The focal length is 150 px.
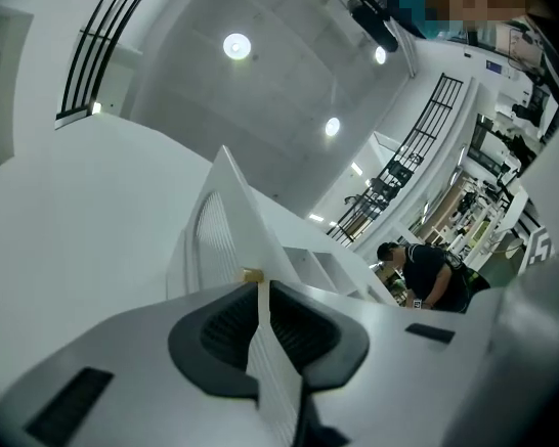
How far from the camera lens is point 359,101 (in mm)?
3804

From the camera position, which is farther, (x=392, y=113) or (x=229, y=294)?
(x=392, y=113)

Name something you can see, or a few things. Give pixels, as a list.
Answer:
- cabinet door [267,341]

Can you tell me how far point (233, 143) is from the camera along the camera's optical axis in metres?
3.663

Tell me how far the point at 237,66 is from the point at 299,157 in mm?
3147

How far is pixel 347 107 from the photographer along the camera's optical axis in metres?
3.869

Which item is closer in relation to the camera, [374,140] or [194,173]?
[194,173]

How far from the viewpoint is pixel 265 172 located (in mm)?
4712

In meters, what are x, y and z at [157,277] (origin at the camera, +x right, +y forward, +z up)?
(-0.481, 0.502, -0.232)

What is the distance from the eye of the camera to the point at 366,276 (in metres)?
1.998

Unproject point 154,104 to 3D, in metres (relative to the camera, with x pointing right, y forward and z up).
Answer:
(-2.751, 2.180, 2.603)

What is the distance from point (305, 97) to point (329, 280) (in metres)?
4.537

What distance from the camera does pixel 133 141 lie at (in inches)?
39.21

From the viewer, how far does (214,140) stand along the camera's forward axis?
339.6 centimetres

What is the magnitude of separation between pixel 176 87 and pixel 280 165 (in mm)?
3555

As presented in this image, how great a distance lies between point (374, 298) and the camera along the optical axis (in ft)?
5.577

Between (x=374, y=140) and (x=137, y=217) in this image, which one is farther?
(x=374, y=140)

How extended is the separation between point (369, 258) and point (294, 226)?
4.072 metres
